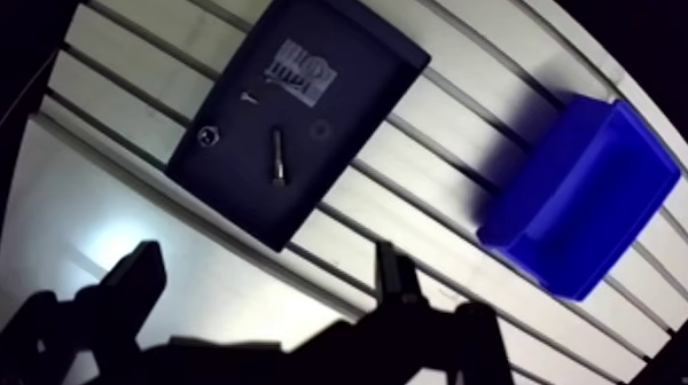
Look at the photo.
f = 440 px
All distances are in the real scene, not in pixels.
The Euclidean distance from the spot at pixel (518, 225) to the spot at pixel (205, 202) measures 264 mm.
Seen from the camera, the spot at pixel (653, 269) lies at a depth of 413 mm.
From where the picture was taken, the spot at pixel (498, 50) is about 353 mm away.
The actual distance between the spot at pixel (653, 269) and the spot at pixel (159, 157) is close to 545 mm.
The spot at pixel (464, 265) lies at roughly 413 mm from the camera.
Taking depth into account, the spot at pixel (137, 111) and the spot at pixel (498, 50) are 329 mm apart.
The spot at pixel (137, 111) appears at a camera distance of 369 mm.
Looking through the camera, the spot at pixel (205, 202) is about 373 mm away.
